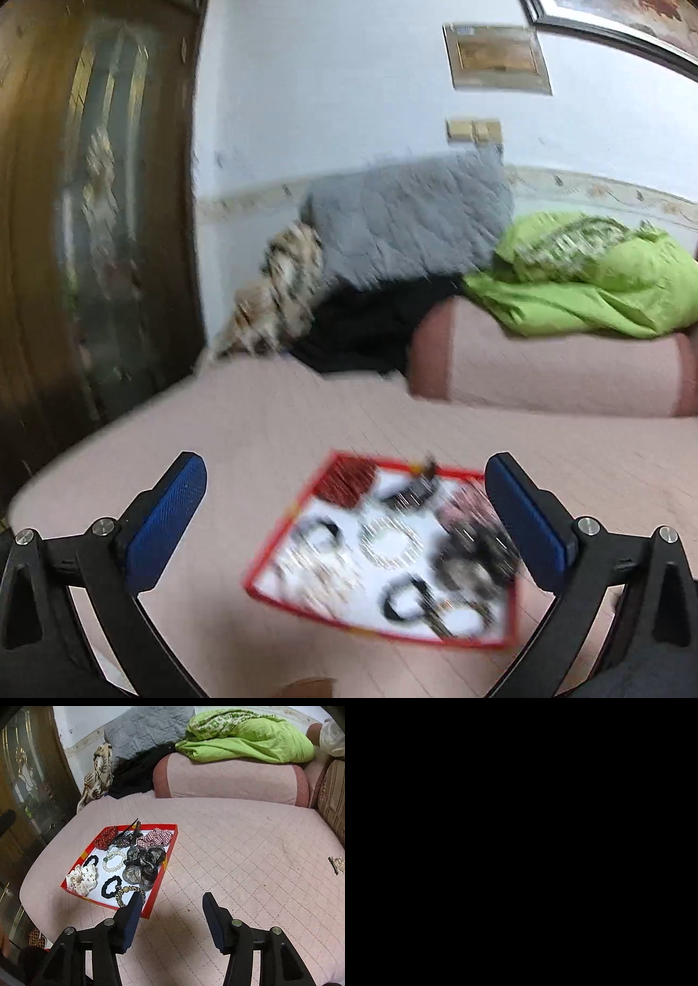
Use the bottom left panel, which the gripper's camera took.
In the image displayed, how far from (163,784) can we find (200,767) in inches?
7.49

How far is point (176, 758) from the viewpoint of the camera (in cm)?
59.7

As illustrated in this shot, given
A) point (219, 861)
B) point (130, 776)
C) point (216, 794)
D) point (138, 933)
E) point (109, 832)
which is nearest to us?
point (138, 933)

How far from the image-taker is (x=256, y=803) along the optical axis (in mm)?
486

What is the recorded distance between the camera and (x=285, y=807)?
44.3 centimetres

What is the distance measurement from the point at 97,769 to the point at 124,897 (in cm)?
83.5

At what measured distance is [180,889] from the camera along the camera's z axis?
269 millimetres

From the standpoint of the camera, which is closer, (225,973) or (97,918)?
(225,973)

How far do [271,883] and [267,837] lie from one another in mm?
153

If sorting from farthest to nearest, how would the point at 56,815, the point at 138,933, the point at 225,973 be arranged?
the point at 56,815
the point at 138,933
the point at 225,973

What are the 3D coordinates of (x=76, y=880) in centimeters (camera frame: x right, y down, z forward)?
(-23.4, 7.8, 27.8)

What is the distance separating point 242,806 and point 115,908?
1.699 feet

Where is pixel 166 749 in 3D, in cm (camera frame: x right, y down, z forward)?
(-3.0, -52.5, 63.6)

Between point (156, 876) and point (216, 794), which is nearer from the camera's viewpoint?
point (156, 876)

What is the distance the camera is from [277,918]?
0.175 m

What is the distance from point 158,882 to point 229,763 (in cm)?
56.6

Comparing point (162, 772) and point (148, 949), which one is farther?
point (162, 772)

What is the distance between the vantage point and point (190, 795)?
63.2cm

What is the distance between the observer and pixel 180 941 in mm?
187

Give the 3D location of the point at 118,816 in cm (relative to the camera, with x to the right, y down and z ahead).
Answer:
(-23.5, -13.3, 57.7)

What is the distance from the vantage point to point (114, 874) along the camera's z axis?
0.316 meters

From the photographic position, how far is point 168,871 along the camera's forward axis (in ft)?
1.012

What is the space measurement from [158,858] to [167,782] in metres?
0.479
